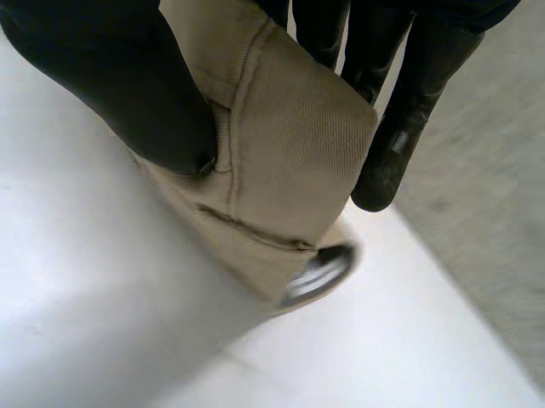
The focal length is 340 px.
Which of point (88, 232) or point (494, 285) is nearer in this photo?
point (88, 232)

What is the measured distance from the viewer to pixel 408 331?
1.398ft

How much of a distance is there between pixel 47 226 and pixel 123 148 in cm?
11.6

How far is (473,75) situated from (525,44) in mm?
76

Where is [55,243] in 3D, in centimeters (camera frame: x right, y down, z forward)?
(-15.1, 3.0, 23.5)

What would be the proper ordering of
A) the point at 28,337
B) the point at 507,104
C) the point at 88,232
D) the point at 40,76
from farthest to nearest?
the point at 507,104 > the point at 40,76 > the point at 88,232 > the point at 28,337

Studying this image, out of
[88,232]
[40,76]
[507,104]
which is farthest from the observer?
[507,104]

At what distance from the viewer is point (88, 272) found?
237 mm

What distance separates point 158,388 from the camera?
0.715 ft

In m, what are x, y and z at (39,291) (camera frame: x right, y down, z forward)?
(-0.146, 0.058, 0.212)

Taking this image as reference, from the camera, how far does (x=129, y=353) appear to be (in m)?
0.221

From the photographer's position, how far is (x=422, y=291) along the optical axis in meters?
0.522

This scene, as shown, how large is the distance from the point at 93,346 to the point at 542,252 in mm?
642

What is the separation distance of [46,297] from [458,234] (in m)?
0.631

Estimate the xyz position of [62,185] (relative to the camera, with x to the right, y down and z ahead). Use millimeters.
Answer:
(-165, -12, 266)

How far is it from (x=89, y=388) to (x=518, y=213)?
0.634m

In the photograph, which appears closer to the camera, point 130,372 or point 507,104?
point 130,372

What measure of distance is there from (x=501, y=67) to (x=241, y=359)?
59.5 cm

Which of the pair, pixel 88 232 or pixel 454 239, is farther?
pixel 454 239

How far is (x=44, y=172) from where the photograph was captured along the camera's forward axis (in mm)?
264

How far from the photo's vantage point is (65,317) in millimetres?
211

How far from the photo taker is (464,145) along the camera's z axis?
23.16 inches

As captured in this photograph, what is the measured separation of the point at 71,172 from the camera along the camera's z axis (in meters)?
0.278
